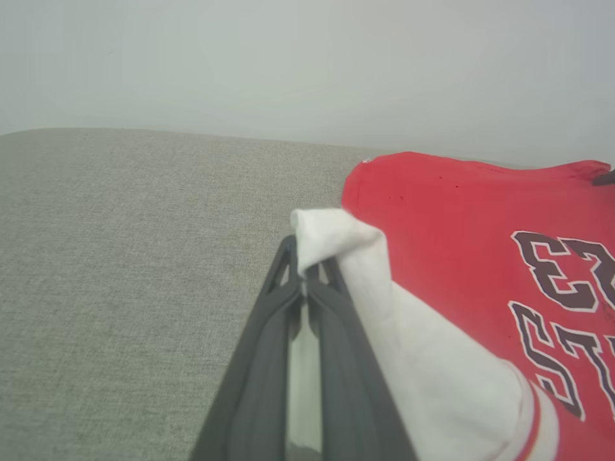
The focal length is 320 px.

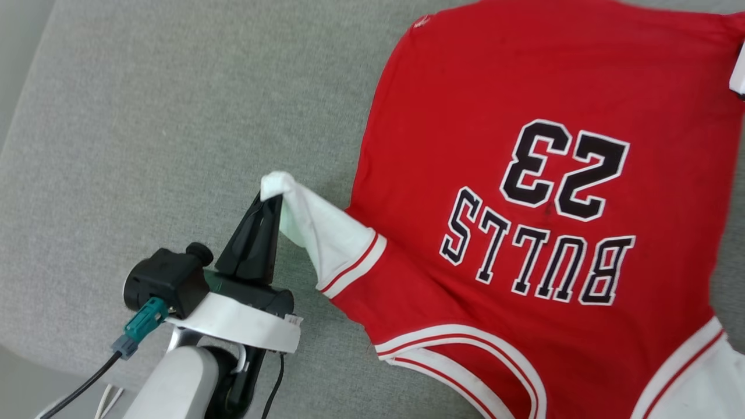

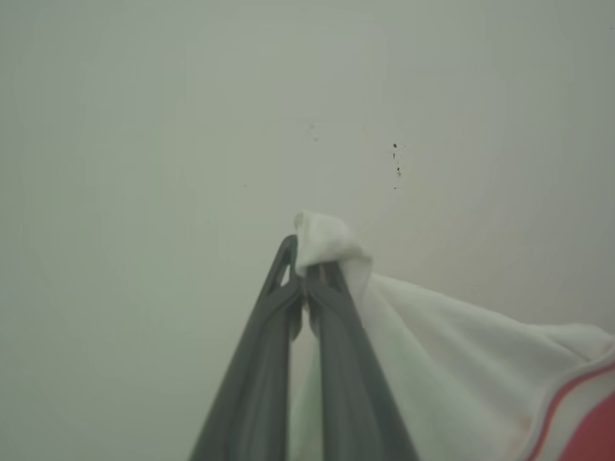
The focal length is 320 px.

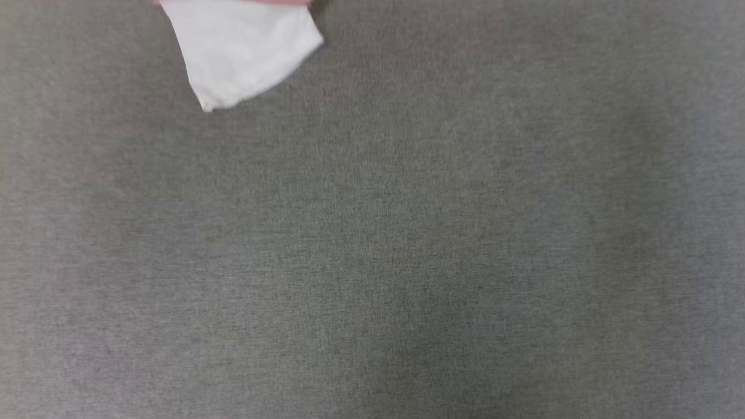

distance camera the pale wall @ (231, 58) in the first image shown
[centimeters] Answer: 48.9 cm.
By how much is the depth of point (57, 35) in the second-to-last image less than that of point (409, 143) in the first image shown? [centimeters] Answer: 16.3 cm.
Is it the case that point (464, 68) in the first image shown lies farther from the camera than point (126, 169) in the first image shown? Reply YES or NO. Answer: YES.
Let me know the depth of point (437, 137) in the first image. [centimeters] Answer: 58.0 cm.
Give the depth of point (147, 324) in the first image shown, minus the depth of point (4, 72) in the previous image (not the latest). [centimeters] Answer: -23.7 cm.
